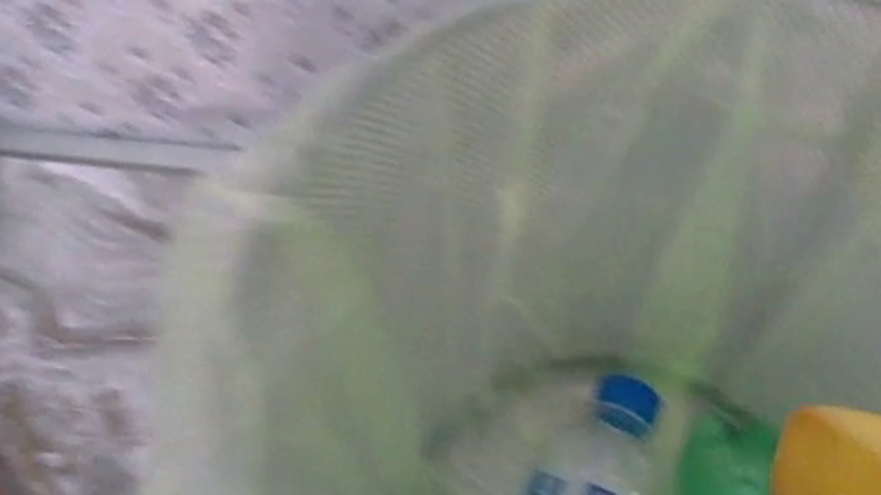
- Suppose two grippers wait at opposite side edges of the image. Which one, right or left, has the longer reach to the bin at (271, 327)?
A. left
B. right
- B
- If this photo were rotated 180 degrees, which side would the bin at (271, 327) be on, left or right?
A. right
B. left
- A
